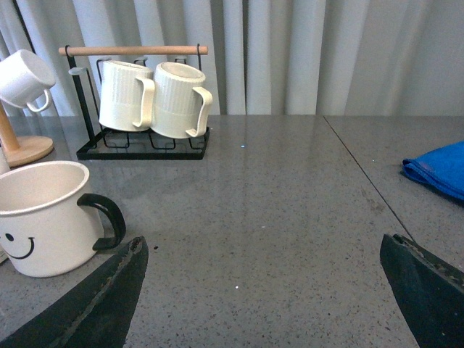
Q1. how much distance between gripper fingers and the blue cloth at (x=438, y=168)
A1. 41.6cm.

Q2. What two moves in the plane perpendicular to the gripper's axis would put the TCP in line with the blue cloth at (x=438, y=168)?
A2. Right by 28.2cm and down by 12.1cm.

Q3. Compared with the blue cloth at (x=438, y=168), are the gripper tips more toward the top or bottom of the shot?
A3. Bottom.

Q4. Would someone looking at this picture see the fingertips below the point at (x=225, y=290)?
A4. No.

